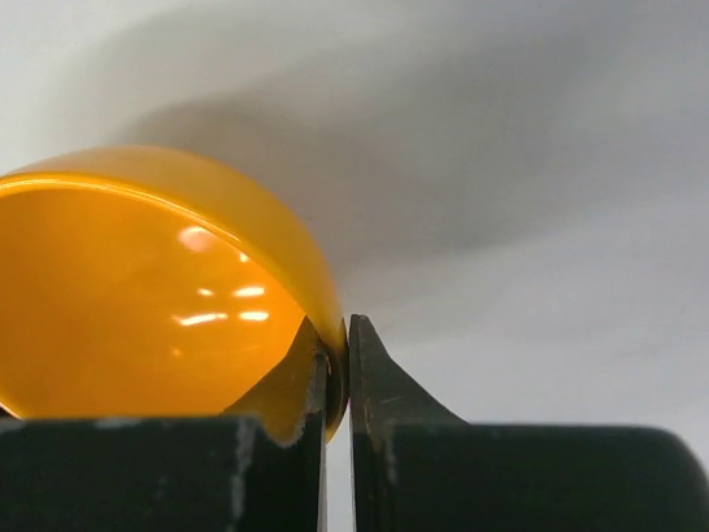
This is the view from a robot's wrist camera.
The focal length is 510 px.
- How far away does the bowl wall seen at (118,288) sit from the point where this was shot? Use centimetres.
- 16.8 centimetres
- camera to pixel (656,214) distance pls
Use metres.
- 0.166 metres
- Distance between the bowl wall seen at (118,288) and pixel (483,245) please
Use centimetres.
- 12.4 centimetres
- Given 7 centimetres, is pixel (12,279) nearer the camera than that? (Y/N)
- N
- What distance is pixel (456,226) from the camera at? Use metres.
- 0.172 metres
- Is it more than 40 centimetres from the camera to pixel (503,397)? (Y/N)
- N
